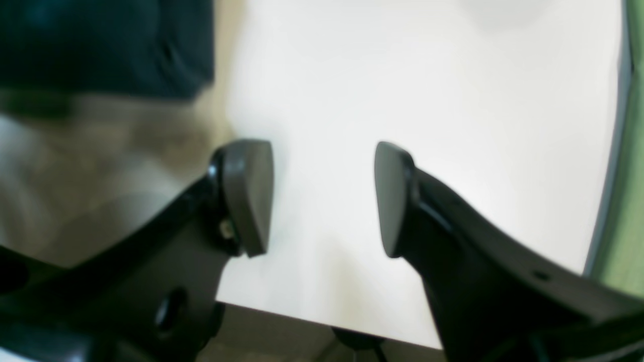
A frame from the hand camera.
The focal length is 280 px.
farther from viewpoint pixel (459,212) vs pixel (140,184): pixel (140,184)
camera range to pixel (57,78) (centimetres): 16.2
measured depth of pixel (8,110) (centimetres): 16.0
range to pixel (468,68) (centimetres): 18.6
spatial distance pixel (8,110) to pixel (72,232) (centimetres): 8.1
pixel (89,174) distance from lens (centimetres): 16.6
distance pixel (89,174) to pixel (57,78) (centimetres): 6.0
